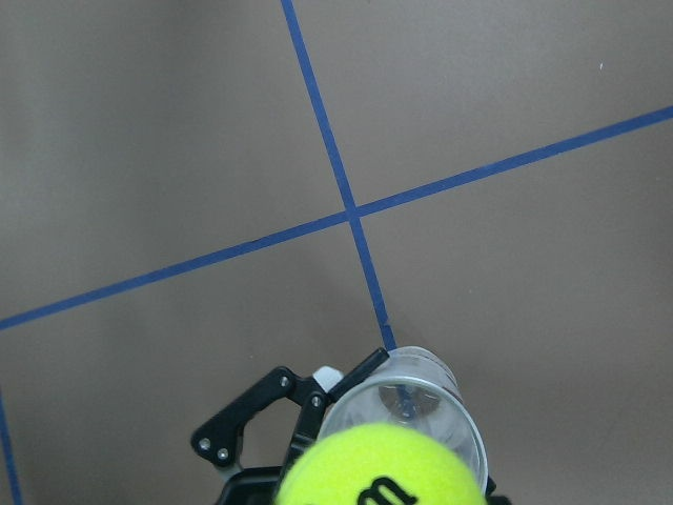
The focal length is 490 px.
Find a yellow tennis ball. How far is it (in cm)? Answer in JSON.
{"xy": [376, 463], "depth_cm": 15.4}
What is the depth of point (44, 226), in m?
0.492
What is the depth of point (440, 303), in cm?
42.6
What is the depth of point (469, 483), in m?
0.152
